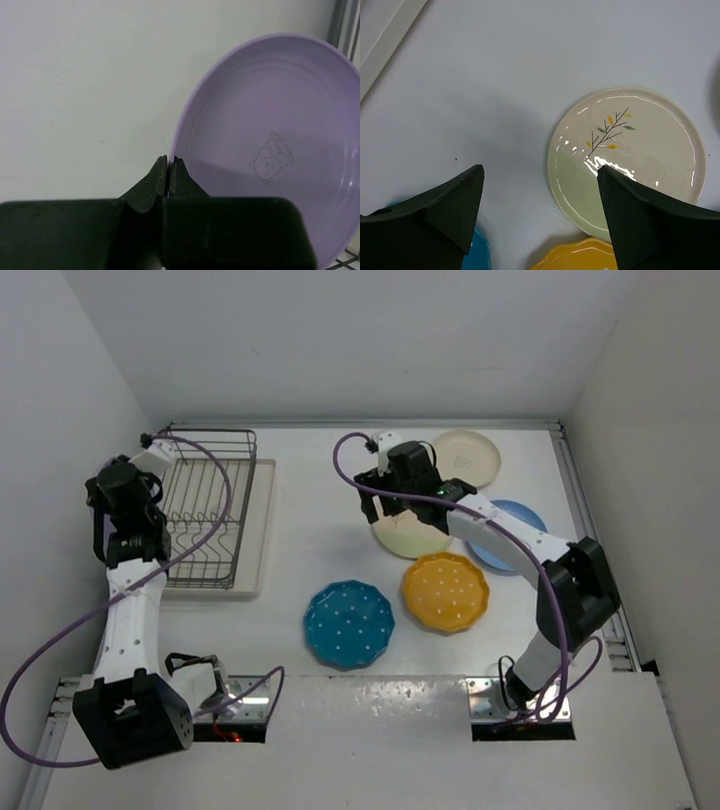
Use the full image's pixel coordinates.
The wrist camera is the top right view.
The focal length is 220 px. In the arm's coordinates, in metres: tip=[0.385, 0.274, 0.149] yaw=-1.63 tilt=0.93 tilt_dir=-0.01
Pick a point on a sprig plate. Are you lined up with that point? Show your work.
Sprig plate: pixel (641, 140)
Spot straight below the gripper: (547, 161)
Gap right in the image ~ 0.130 m
Gap up in the image ~ 0.028 m
Image right, in the arm's axes = (cos(yaw), sin(yaw)) = (cos(-1.63), sin(-1.63)) = (-0.059, -0.998)
Image up, in the arm's axes = (-sin(yaw), cos(yaw)) = (0.998, -0.059)
Move = gap right * image right + gap up * image up = 0.130 * (-0.059, -0.998) + 0.028 * (0.998, -0.059) = (0.020, -0.131) m
Target = tip + move = (0.385, 0.274) + (0.020, -0.131) = (0.405, 0.143) m
Length of the move = sqrt(0.020**2 + (-0.131)**2) = 0.133 m
Lined up (within 0.02 m)? 0.133 >= 0.02, so no
